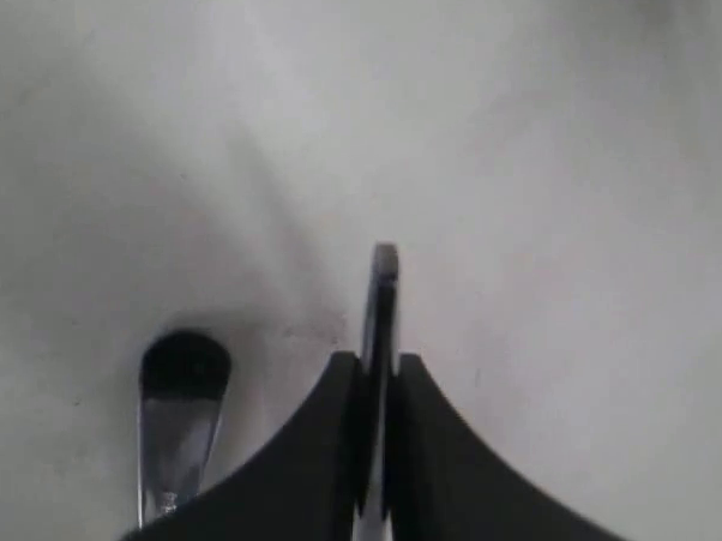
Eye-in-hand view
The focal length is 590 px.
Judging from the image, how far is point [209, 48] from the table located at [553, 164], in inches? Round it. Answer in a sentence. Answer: The vector from point [209, 48] to the table located at [553, 164] has a length of 4 in.
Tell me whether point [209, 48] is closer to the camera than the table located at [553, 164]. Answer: Yep
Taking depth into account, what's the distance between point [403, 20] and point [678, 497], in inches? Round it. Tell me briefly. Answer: The estimated distance from point [678, 497] to point [403, 20] is 8 in.
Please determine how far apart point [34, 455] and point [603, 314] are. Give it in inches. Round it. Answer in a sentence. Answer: In the real scene, point [34, 455] and point [603, 314] are separated by 6 in, point to point.
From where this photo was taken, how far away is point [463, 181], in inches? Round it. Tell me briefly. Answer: The depth at point [463, 181] is 6 in.
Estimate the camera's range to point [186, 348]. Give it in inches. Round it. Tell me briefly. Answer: The distance from the camera to point [186, 348] is 5 in.
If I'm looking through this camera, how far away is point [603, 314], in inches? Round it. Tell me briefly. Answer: Looking through the camera, point [603, 314] is about 7 in away.
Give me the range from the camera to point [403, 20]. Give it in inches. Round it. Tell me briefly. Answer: Point [403, 20] sits 5 in from the camera.
